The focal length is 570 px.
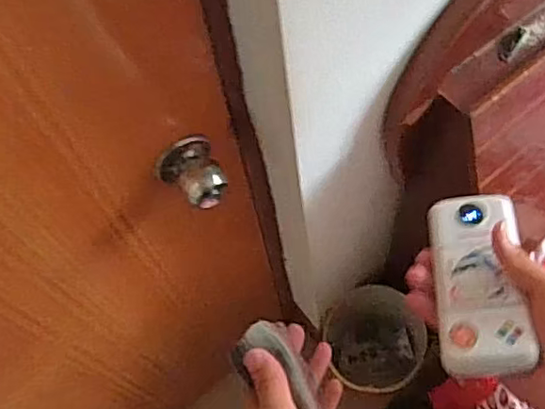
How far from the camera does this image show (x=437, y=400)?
3.903 ft

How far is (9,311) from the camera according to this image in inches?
28.42

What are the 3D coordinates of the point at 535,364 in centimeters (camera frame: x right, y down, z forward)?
(18.4, 10.9, 39.0)

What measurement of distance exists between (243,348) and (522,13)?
24.38 inches

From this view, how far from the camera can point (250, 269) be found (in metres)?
1.205

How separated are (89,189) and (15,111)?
134 millimetres

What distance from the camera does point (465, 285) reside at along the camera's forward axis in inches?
16.84

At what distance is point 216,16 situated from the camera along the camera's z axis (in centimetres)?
56.0

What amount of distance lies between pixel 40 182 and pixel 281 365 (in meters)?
0.298

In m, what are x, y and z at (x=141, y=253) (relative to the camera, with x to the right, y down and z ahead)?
(-0.162, 0.058, 0.804)

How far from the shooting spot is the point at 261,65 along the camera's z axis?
638 mm

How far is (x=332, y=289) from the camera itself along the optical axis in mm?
1229

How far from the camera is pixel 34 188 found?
589 mm

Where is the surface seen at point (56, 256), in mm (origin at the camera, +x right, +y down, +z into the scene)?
(-222, 49, 674)

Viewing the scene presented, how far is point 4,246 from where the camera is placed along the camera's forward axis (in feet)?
2.072
